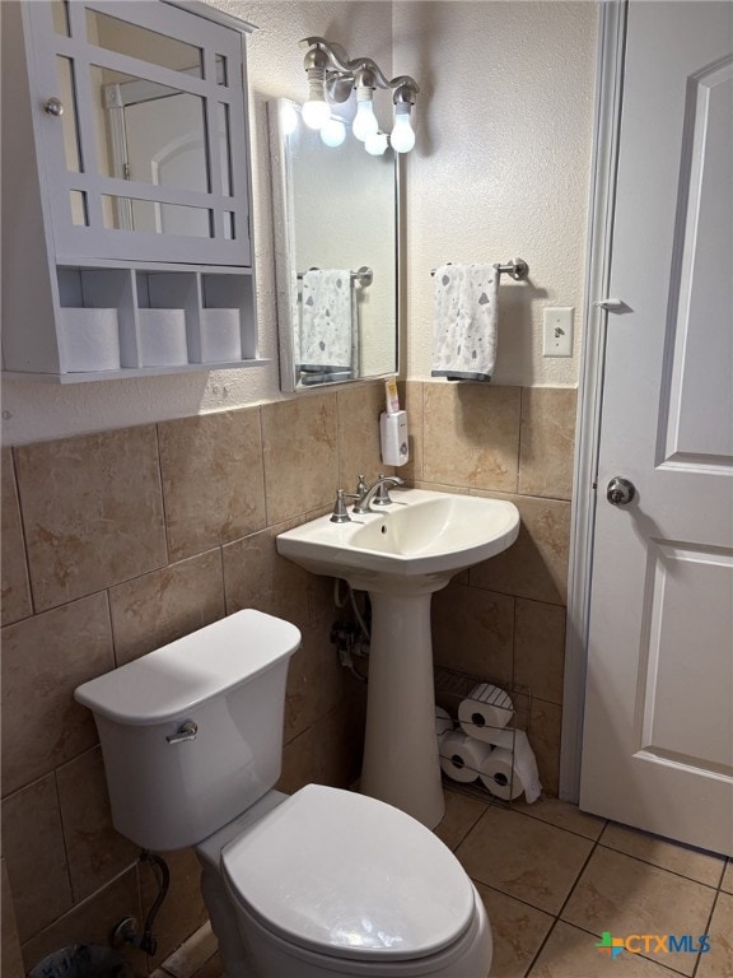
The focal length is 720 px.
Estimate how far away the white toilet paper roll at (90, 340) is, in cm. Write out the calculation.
Edges: (85, 307), (85, 373)
Real size ≈ 10.1 cm
Size in the image = 373 − 307 = 66 px
Depth = focal length × real size ÷ size in the image = 720 × 10.1 ÷ 66 = 110.2 cm
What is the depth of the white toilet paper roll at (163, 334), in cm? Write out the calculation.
Edges: (163, 308), (163, 367)
Real size ≈ 10.1 cm
Size in the image = 367 − 308 = 59 px
Depth = focal length × real size ÷ size in the image = 720 × 10.1 ÷ 59 = 123.3 cm
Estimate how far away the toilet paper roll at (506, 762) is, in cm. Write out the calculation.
Edges: (510, 729), (510, 801)
Real size ≈ 20.4 cm
Size in the image = 801 − 729 = 72 px
Depth = focal length × real size ÷ size in the image = 720 × 20.4 ÷ 72 = 204.0 cm
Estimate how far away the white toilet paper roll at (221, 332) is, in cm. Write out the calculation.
Edges: (221, 308), (221, 363)
Real size ≈ 10.2 cm
Size in the image = 363 − 308 = 55 px
Depth = focal length × real size ÷ size in the image = 720 × 10.2 ÷ 55 = 133.5 cm
